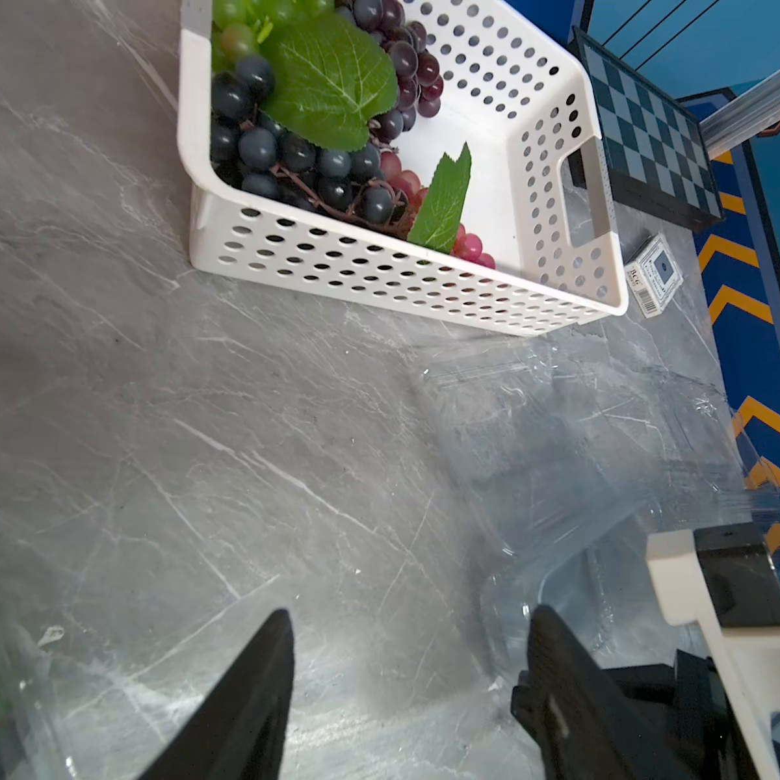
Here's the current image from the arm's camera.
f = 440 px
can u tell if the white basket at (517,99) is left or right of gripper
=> right
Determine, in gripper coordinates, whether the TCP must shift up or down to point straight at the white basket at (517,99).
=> up
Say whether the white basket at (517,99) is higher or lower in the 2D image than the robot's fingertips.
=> higher
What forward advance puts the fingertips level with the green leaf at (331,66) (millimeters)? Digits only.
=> 211
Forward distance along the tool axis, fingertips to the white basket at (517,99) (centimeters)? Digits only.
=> 38.5
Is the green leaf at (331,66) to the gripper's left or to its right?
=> left
